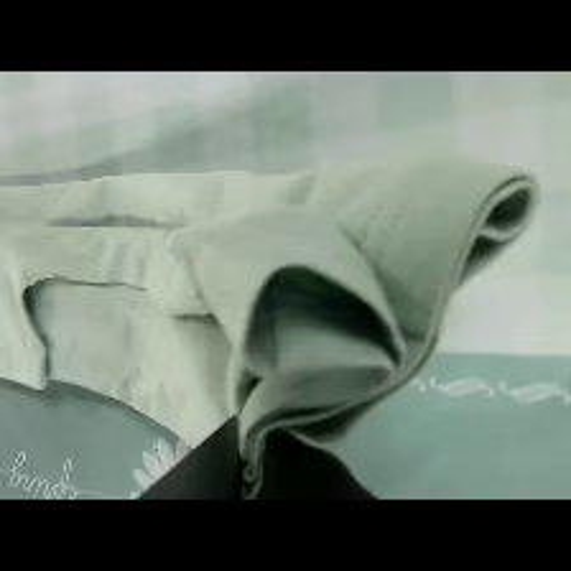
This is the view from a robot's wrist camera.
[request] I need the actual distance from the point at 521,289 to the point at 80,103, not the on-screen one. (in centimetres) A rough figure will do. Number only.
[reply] 33
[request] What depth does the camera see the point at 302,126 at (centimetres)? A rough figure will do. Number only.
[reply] 34
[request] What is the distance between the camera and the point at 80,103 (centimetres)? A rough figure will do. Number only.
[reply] 43
